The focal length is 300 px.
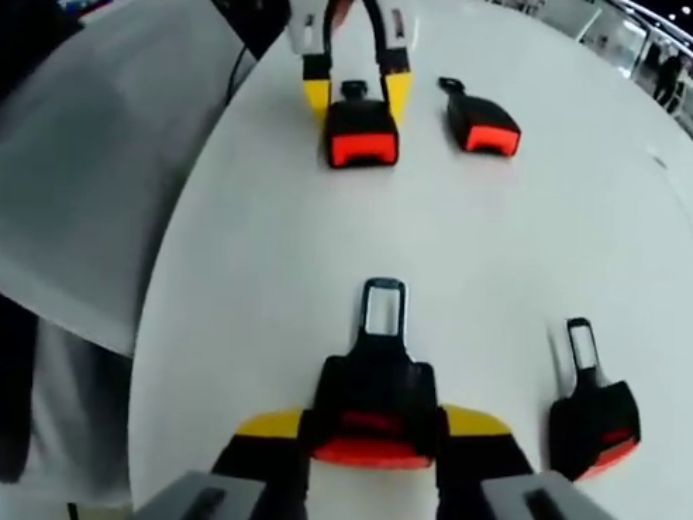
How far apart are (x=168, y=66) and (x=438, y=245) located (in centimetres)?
32.2

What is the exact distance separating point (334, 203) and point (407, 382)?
12.0cm

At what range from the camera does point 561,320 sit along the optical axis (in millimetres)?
137

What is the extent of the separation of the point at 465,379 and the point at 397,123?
0.21 meters

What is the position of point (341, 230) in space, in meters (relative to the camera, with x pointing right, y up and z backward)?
(-0.003, 0.018, -0.177)

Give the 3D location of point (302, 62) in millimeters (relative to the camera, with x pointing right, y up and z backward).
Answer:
(-63, 271, -341)

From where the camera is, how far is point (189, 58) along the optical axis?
0.843 feet

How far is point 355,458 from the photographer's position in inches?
3.71

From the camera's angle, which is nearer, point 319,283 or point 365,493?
point 365,493

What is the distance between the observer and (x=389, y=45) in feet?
0.58

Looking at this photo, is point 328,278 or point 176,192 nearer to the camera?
point 328,278

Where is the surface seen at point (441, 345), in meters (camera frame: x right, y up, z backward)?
(0.046, -0.042, -0.136)

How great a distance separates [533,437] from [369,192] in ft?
0.57

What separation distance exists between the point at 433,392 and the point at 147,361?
0.15 meters

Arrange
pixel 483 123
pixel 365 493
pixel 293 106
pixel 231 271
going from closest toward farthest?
pixel 365 493 < pixel 231 271 < pixel 483 123 < pixel 293 106

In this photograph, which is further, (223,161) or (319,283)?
(223,161)

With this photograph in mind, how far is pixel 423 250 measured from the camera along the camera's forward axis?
0.17 metres

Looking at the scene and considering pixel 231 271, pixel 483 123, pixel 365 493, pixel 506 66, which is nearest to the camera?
pixel 365 493

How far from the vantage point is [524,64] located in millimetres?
370

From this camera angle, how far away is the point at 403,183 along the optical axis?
0.20 meters

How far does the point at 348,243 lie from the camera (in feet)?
0.56

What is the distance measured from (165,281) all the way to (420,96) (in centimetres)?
28.2

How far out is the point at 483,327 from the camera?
13.9 centimetres
